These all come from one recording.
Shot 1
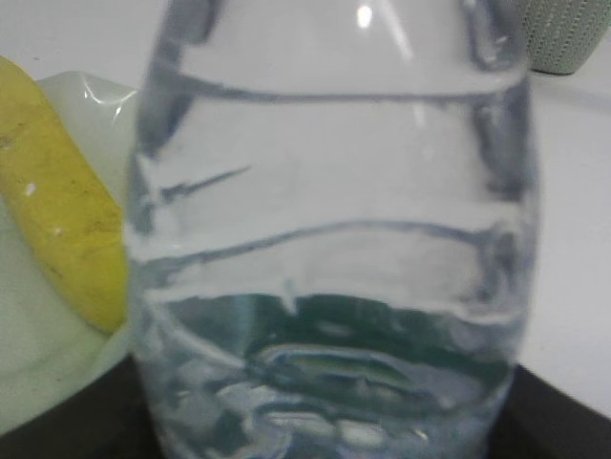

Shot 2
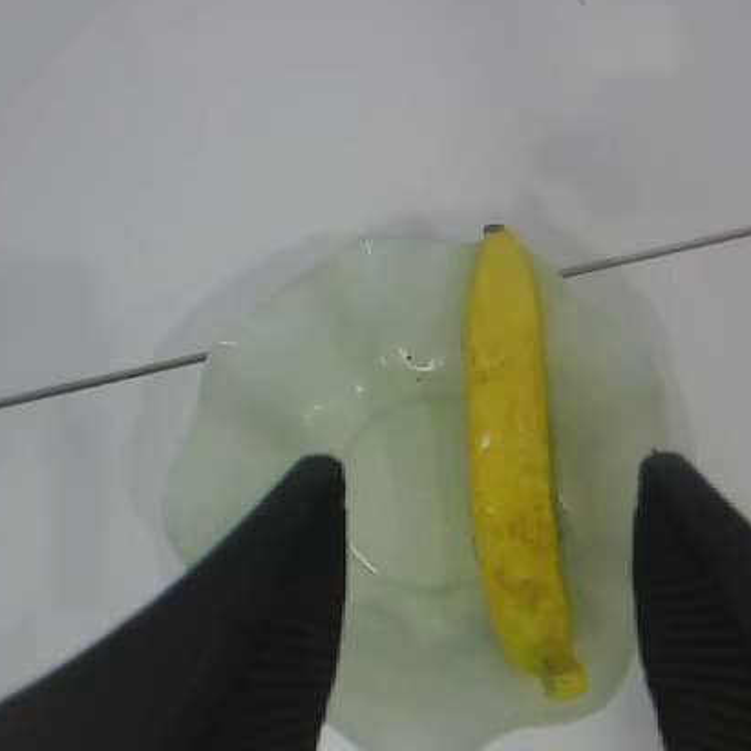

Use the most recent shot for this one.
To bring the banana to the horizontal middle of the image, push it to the left.
